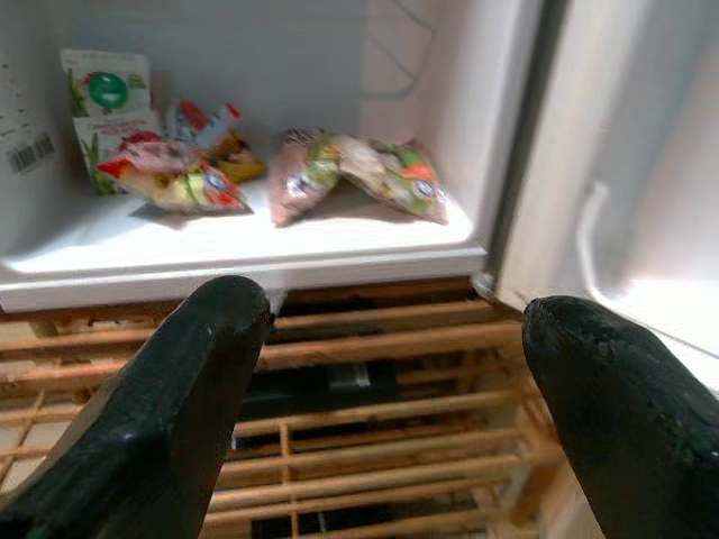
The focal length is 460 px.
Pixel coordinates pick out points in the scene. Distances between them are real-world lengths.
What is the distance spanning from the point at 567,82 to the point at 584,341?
7.46 inches

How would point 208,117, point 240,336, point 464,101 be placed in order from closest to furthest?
point 240,336 < point 464,101 < point 208,117

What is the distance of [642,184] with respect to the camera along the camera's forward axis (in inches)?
8.67

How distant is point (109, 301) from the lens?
336 mm

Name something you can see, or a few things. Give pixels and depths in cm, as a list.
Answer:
- bottom shelf [169,241]: 34.5 cm
- green-and-white carton [108,97]: 39.0 cm

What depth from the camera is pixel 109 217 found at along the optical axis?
0.378 m

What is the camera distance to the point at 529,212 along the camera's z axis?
10.54 inches

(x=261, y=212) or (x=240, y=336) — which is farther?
(x=261, y=212)

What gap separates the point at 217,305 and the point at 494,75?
261mm

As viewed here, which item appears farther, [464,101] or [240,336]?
[464,101]

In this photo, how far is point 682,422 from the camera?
0.192 ft

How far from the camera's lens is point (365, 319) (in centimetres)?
33.3

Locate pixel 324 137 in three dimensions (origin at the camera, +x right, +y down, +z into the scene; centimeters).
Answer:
(-2.9, -10.8, 38.9)

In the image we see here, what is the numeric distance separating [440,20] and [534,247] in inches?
8.64

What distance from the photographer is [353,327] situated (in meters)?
0.336

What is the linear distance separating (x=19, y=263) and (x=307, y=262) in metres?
0.206

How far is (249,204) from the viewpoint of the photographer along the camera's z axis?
0.383m

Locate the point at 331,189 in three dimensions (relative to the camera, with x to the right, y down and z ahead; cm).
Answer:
(-2.3, -6.6, 39.9)
